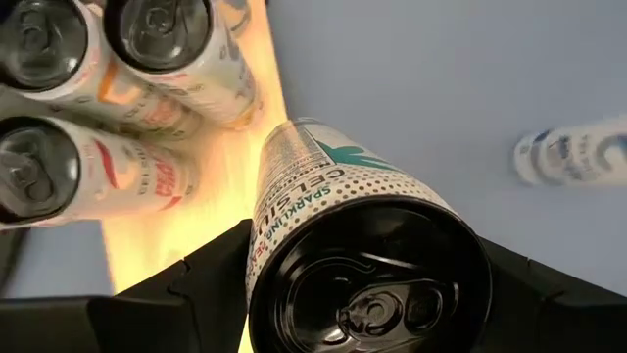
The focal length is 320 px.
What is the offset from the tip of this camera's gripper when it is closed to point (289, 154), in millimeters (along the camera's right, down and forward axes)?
(-20, -28, 10)

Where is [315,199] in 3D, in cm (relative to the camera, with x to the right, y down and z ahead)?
(0.0, 0.5, 7.5)

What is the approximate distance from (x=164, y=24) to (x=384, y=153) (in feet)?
0.84

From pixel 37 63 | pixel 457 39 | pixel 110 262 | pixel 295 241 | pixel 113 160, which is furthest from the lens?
pixel 457 39

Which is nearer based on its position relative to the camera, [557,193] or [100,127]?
[100,127]

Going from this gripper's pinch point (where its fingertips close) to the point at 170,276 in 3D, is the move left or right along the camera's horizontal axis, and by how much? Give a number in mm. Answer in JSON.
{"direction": "left", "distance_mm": 41}

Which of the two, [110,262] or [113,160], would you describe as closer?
[113,160]

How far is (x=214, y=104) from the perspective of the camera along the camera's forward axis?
21.7 cm

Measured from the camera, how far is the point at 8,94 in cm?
16.8

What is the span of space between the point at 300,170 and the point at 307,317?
41mm

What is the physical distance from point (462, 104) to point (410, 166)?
0.10 metres

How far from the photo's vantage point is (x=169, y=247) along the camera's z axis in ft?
1.02

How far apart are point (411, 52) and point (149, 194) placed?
1.033 ft

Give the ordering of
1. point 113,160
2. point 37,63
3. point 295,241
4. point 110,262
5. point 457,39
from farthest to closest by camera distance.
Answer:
point 457,39, point 110,262, point 113,160, point 37,63, point 295,241

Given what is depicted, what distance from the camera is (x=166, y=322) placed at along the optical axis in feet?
0.16

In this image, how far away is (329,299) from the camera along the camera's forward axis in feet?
0.24

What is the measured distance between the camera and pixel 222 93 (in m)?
0.21

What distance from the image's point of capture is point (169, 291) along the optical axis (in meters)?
0.06

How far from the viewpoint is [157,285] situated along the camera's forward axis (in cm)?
6.3

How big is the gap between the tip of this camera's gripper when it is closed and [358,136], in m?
0.26

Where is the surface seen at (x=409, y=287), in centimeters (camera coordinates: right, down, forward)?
(2.2, 2.6, 7.5)

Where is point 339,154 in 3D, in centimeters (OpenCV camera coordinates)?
(0.7, -0.8, 10.0)

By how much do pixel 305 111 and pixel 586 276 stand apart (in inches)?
14.43

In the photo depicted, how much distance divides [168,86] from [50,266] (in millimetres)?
312

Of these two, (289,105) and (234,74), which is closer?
(234,74)

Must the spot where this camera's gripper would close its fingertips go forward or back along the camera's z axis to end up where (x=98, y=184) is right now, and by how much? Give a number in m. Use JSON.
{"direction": "forward", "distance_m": 0.071}

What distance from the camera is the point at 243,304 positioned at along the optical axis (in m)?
0.08
